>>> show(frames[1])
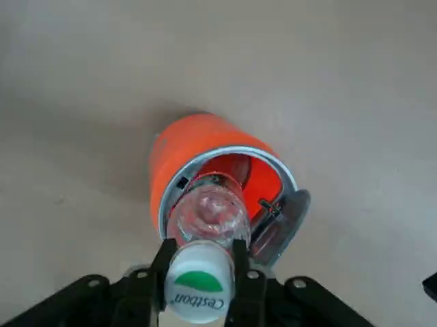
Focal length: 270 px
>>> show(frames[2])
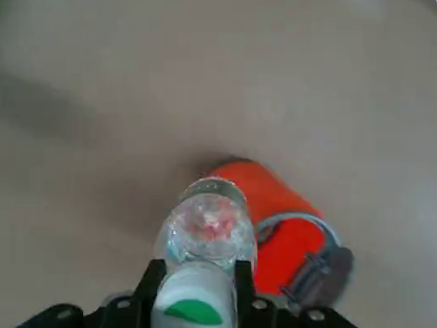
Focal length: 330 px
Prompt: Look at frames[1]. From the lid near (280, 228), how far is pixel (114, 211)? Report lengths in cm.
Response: Approximately 32.7 centimetres

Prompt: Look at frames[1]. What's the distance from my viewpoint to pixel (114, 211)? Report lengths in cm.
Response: Approximately 48.0 centimetres

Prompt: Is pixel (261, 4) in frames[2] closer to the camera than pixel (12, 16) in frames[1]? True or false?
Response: False

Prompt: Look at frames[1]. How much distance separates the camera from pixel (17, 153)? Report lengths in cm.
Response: Approximately 41.3 centimetres

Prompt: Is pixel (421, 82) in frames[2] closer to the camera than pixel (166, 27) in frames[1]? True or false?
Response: False

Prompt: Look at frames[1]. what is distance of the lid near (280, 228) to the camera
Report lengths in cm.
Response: Approximately 27.5 centimetres

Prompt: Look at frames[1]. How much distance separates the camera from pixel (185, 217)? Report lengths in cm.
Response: Approximately 18.1 centimetres

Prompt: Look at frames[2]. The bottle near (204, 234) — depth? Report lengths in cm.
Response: Approximately 17.2 centimetres

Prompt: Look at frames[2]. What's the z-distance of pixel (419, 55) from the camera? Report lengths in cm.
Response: Approximately 61.3 centimetres

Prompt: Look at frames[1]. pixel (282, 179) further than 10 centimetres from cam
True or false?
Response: True

